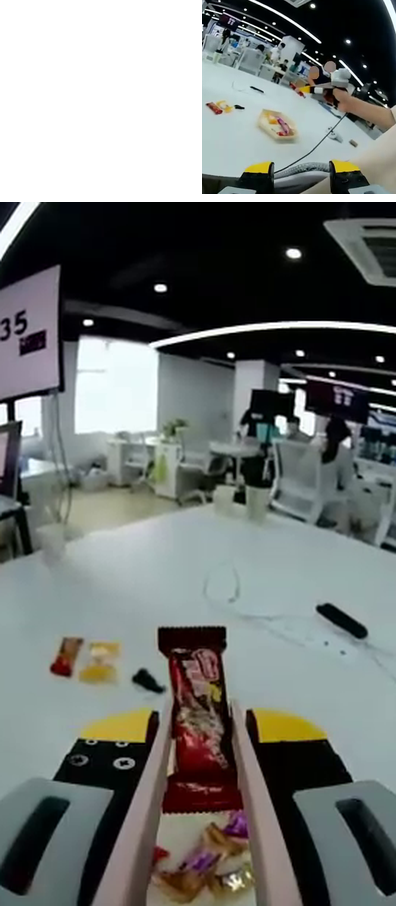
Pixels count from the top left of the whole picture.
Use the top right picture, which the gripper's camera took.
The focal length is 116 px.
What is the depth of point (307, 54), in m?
5.430
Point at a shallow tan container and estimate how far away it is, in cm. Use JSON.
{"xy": [263, 126], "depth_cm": 46.5}
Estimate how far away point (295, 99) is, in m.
1.197
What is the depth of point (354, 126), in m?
1.659
